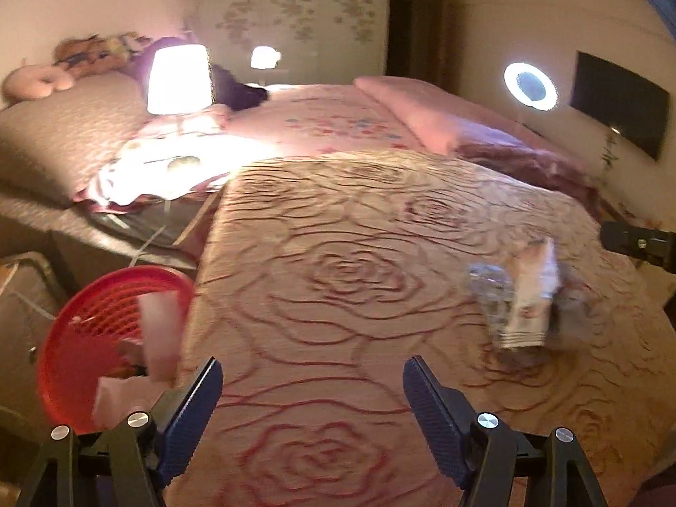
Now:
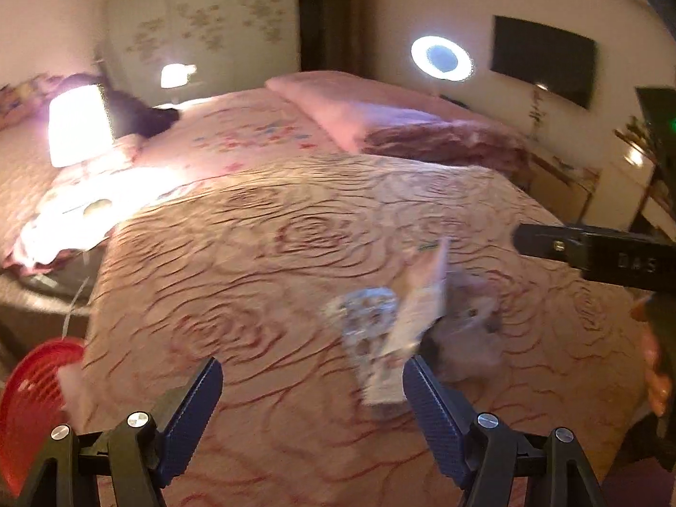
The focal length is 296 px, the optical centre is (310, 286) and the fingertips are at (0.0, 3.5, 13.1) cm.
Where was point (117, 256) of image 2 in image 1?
[241, 193]
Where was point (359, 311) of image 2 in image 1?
[487, 279]
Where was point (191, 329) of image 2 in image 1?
[334, 266]
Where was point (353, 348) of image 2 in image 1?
[486, 306]
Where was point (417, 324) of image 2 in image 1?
[538, 294]
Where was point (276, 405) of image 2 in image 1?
[420, 344]
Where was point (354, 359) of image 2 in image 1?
[486, 316]
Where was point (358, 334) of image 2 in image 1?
[489, 296]
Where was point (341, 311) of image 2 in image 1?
[473, 275]
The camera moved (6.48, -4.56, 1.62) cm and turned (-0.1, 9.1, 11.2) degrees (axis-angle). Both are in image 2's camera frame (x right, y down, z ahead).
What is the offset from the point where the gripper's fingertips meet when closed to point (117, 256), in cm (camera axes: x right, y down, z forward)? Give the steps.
In image 1: (241, 193)
Lens distortion: too large to triangulate
Depth ~ 25.3 cm
Right of the camera ~ -19.6 cm
Down from the camera ~ -3.1 cm
Offset = (right, down, depth) - fingertips = (-19.6, -3.1, 25.3) - (0.0, 3.5, 13.1) = (-19.6, -6.6, 12.2) cm
Between the fingers? no
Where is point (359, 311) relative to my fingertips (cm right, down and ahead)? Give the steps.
In image 1: (487, 279)
Lens distortion: too large to triangulate
Depth ~ 19.8 cm
Right of the camera = (x - centre x) * depth / focal length = (359 - 310) * 19.8 / 296 = 3.3 cm
Down from the camera = (y - centre y) * depth / focal length = (311 - 286) * 19.8 / 296 = 1.7 cm
Offset = (right, down, depth) - fingertips = (3.3, 1.7, 19.8) - (0.0, 3.5, 13.1) = (3.3, -1.8, 6.7) cm
Between the fingers? no
